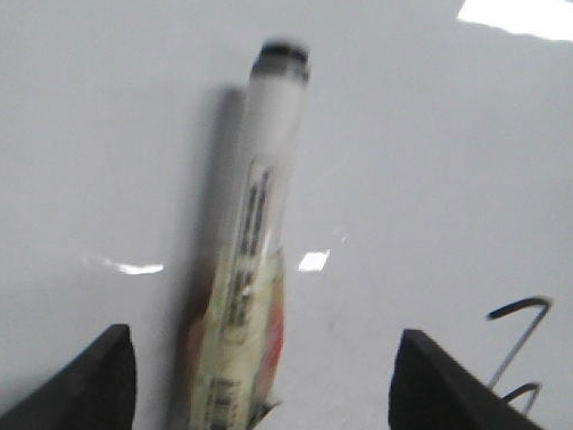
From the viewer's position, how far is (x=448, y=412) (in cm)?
8.8

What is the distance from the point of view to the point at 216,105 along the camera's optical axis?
0.153 meters

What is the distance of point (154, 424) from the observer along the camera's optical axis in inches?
6.13

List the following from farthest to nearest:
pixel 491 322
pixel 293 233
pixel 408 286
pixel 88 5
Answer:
1. pixel 491 322
2. pixel 408 286
3. pixel 293 233
4. pixel 88 5

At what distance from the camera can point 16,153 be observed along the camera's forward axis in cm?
12.9

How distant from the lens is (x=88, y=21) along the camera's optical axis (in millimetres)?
133

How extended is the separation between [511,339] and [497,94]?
9.7 cm

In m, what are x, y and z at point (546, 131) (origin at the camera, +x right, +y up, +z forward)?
(0.103, 0.033, 0.228)

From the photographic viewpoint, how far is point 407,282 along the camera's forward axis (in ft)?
0.649

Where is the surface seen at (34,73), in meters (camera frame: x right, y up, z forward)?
(-0.058, 0.033, 0.128)

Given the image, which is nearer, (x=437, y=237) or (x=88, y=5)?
(x=88, y=5)

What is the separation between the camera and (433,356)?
3.97 inches

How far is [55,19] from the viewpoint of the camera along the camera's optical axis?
129mm

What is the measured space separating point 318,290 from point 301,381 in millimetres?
29

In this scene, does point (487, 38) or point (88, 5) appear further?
point (487, 38)

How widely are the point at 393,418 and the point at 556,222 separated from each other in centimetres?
15.8

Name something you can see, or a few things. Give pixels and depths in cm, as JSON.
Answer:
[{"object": "marker", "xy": [257, 217], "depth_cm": 13.4}]

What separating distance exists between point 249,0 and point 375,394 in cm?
13.3
